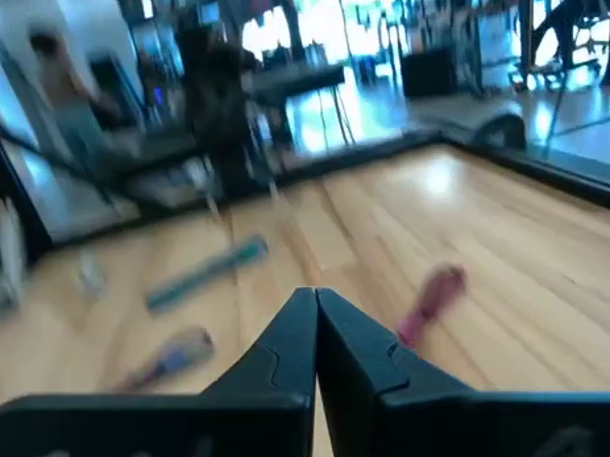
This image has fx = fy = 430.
the surface at (555, 248) range from camera ... 41.4 centimetres
estimated depth of the surface at (29, 345) ... 46.6 centimetres
camera depth of the surface at (518, 246) ... 42.9 centimetres
depth to the surface at (580, 181) ... 48.3 centimetres
